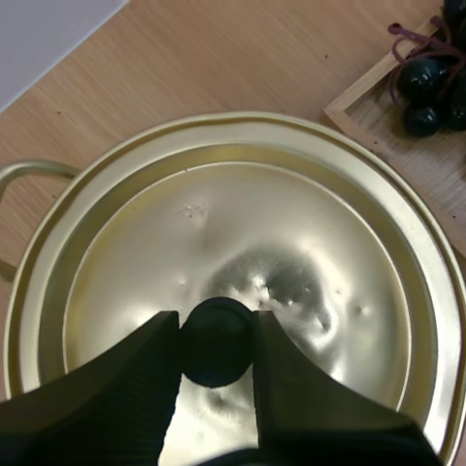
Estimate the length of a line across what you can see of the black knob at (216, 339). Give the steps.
Physical span ~ 2.9 cm
Opposite edges: (216, 298), (216, 387)
Span in the image = 387 - 298 = 89 px
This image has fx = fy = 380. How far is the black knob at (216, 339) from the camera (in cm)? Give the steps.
Depth = focal length * physical span / span in the image = 380 * 2.9 / 89 = 12.4 cm
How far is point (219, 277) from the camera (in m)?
0.146
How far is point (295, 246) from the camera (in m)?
0.146
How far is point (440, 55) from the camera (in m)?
0.186
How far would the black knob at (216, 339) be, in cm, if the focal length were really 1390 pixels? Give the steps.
Depth = focal length * physical span / span in the image = 1390 * 2.9 / 89 = 45.3 cm
